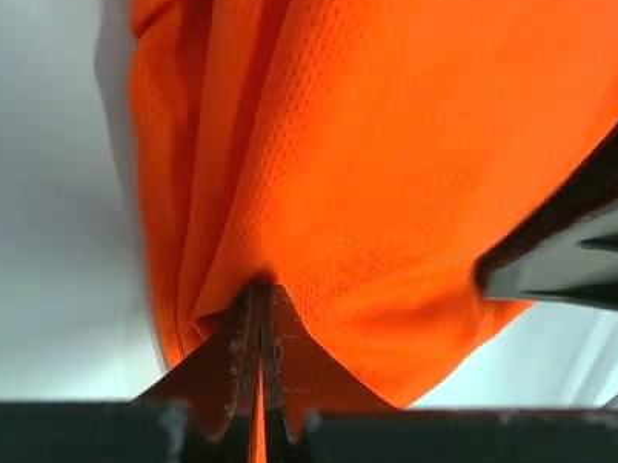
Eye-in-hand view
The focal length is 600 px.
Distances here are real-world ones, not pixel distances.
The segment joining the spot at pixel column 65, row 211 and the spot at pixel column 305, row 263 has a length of 0.062 meters.
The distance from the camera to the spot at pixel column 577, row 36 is 0.174 meters.
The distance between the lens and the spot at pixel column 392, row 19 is 0.116 meters.
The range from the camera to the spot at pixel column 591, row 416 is 0.036 meters.
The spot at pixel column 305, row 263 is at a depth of 0.152 meters.
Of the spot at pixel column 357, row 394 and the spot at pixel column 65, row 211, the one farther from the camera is the spot at pixel column 65, row 211.
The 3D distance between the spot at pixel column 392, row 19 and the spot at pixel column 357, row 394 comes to 0.071 meters.
